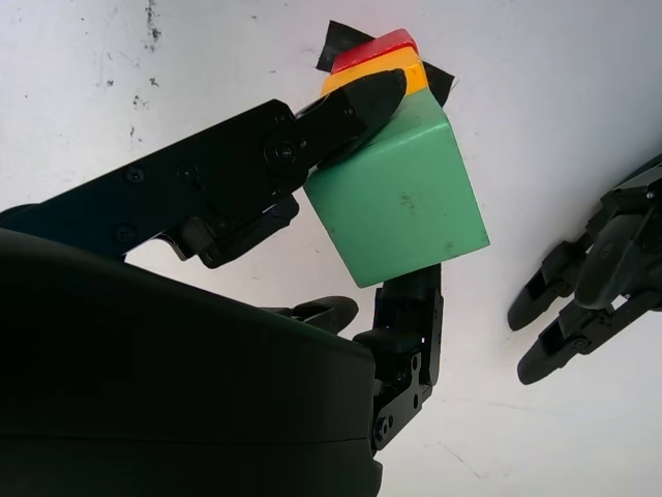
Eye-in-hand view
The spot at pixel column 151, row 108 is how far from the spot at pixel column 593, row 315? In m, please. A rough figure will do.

Approximately 0.33 metres

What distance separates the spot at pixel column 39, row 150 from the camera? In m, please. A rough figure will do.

Approximately 0.31 metres

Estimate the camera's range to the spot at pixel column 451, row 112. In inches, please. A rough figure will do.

Approximately 11 inches

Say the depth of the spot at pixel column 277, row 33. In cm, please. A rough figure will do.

Approximately 25 centimetres

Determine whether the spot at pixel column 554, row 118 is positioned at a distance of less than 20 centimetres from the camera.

No

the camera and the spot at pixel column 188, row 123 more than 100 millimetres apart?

Yes

